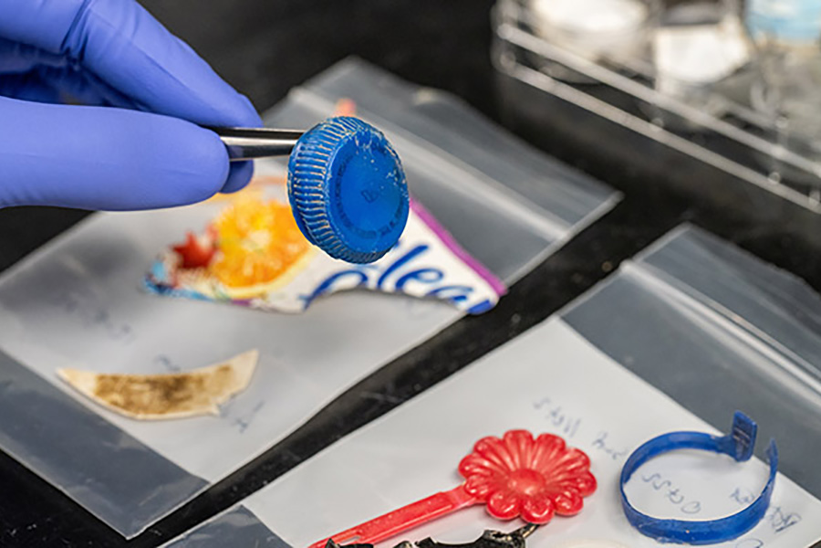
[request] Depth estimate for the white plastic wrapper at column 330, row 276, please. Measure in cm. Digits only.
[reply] 43.4
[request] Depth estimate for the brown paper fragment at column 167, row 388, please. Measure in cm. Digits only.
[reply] 41.5
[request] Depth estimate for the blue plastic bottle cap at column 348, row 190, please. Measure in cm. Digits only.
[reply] 35.9
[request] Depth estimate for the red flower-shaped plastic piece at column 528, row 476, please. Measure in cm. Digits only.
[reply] 38.2
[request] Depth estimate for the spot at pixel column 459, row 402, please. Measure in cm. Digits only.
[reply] 40.5
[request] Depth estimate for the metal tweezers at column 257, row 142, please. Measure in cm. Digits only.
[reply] 37.9
